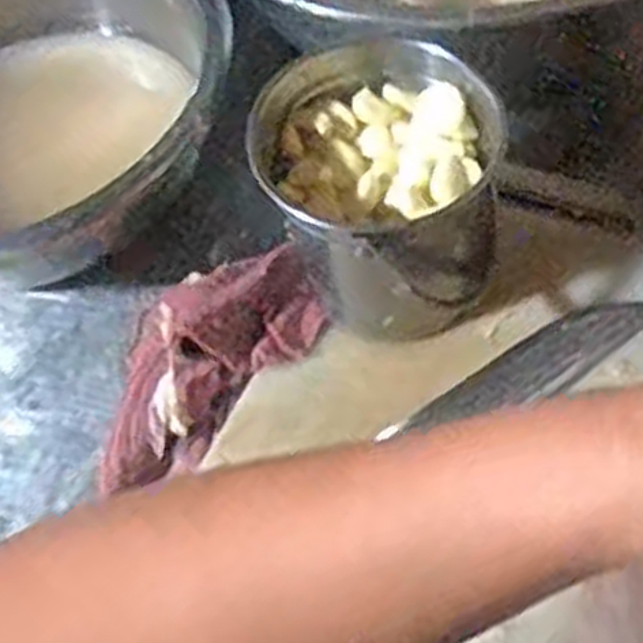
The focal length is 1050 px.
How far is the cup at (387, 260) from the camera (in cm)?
59.9
